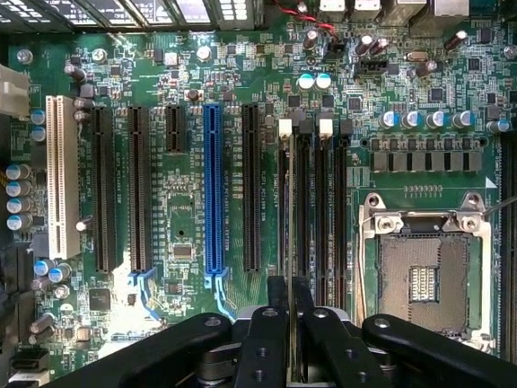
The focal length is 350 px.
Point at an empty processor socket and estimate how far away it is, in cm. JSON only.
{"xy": [423, 274], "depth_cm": 19.6}
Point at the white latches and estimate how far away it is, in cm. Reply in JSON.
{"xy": [285, 127], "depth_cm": 17.8}
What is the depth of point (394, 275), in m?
0.196
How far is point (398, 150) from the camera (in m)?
0.195
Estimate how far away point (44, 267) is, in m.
0.190
